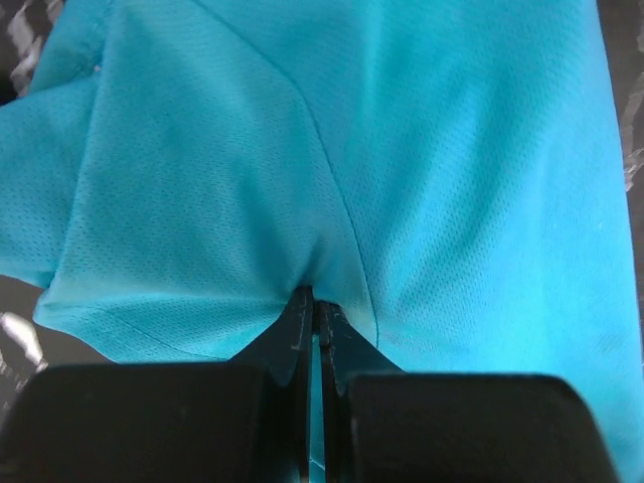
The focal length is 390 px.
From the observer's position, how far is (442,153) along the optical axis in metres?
0.113

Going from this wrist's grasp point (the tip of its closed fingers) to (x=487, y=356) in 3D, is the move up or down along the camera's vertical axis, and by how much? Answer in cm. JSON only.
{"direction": "down", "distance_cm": 2.2}

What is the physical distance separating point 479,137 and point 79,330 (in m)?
0.143

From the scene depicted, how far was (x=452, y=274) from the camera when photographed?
125 millimetres

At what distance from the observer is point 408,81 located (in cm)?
10.6

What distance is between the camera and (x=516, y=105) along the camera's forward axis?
106 mm

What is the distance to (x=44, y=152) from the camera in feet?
0.357

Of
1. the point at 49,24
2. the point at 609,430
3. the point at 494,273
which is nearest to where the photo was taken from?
the point at 49,24

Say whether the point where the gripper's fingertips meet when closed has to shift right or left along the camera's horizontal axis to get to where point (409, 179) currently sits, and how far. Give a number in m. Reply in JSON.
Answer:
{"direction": "right", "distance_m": 0.027}

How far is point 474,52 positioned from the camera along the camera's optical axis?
0.102 metres

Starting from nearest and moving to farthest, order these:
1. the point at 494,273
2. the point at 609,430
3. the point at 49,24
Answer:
1. the point at 49,24
2. the point at 494,273
3. the point at 609,430

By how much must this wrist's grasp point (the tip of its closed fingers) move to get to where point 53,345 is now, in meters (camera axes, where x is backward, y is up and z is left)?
(-0.012, -0.022, 0.110)

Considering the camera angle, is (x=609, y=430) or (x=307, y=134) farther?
(x=609, y=430)

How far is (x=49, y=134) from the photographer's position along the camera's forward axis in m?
0.107

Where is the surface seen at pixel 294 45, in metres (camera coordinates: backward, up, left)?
(-0.104, 0.053, 0.008)

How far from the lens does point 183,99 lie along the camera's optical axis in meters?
0.108

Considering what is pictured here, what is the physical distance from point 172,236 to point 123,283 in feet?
0.070

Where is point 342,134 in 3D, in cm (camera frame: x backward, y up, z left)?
(-11.3, 3.2, -0.5)

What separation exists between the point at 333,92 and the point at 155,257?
0.072 m

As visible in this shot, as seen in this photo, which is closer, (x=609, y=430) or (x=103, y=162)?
(x=103, y=162)

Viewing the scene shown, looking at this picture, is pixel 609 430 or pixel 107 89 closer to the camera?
pixel 107 89

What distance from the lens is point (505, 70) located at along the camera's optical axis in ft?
0.338

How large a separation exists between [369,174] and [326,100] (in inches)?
0.97

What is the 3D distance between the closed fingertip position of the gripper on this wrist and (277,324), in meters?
0.049

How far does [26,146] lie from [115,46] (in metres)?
0.038

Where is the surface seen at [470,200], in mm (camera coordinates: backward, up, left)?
(-117, 13, -44)

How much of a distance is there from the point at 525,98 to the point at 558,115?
0.036 ft
